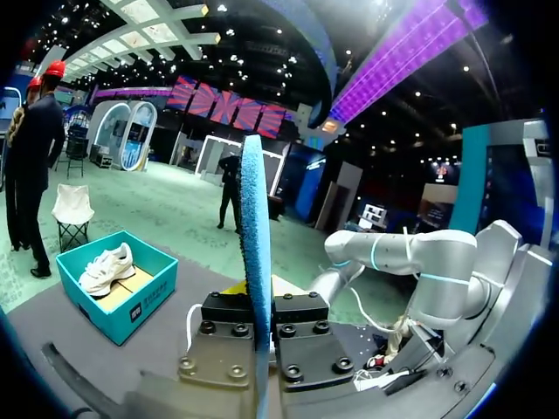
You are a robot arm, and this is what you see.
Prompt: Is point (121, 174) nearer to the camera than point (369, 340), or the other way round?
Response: point (369, 340)

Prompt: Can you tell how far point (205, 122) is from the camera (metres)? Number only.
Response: 6.34

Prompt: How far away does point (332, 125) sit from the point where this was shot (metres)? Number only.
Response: 5.95

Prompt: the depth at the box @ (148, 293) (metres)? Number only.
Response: 0.41

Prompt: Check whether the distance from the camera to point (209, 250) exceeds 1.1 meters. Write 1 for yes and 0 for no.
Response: 1

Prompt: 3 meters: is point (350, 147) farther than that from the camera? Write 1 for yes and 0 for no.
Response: 1

